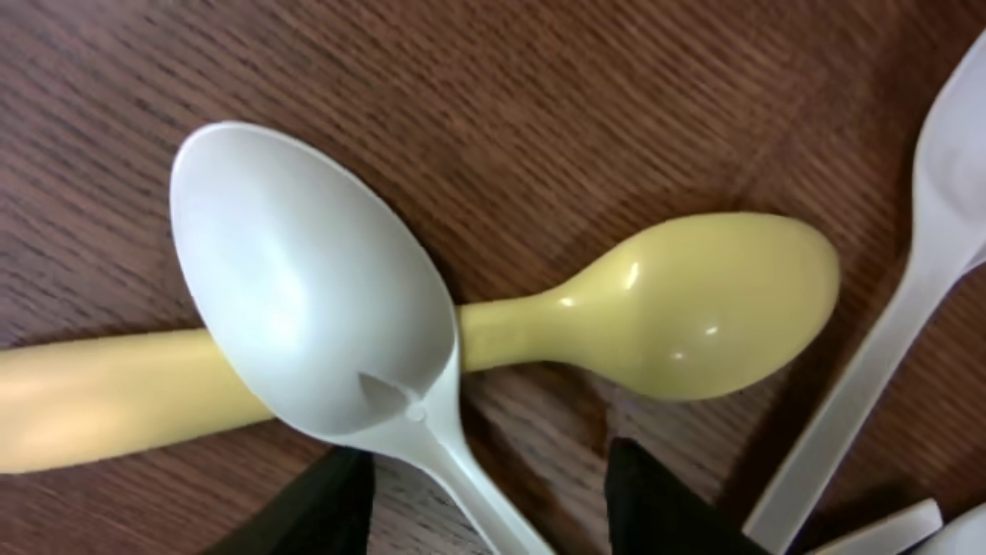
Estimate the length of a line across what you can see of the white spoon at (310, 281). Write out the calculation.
Actual size: about 8.2 cm
Edges: (207, 126), (464, 512)
Size in the image = sqrt((464 - 207)^2 + (512 - 126)^2) = 464 px
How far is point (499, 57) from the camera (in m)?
0.083
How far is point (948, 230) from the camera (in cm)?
8.7
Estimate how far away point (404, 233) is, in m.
0.085
